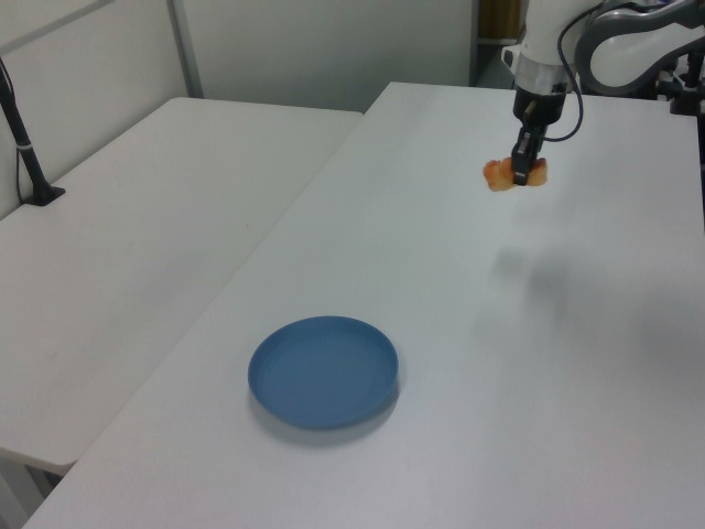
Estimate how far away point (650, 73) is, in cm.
85.5
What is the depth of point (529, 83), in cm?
99.6
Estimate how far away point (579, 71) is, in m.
0.887
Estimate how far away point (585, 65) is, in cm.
87.1
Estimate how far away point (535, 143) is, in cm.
107.8
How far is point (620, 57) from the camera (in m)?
0.841
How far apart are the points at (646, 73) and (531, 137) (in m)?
0.223
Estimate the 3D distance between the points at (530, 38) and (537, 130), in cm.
15.0
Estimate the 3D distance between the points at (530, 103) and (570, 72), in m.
0.072
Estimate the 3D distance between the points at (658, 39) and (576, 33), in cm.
13.6
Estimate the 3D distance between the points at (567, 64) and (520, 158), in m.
0.159
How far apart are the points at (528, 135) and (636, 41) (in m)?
0.248
